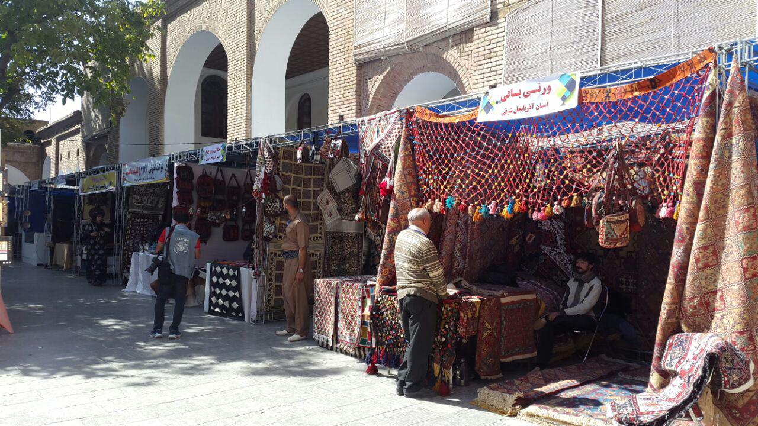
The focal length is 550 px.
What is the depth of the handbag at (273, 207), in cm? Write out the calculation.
Endpoints: (273, 195), (273, 217)
Real span ≈ 29.1 cm
Apparent span = 217 − 195 = 22 px
Depth = focal length × real span / apparent span = 550 × 29.1 / 22 = 727.5 cm
